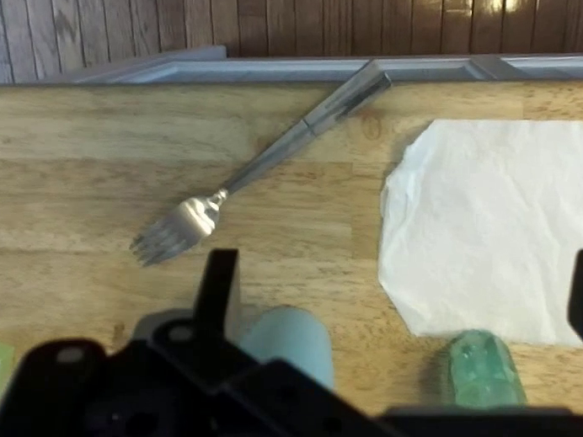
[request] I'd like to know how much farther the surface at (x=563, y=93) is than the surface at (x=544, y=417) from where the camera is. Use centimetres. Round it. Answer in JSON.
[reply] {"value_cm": 25}
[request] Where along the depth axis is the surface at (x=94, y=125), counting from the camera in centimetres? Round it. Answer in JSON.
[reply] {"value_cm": 40}
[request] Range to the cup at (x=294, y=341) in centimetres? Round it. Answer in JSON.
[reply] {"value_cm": 37}
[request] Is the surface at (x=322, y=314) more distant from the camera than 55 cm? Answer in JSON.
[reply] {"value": false}
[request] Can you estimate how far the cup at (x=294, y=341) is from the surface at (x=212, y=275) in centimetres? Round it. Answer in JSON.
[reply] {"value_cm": 24}
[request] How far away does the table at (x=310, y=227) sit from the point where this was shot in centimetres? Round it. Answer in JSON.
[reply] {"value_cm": 40}
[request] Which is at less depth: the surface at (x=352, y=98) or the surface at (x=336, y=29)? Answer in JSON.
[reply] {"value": "surface at (x=352, y=98)"}
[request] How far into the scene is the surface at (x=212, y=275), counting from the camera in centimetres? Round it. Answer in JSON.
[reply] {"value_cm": 14}
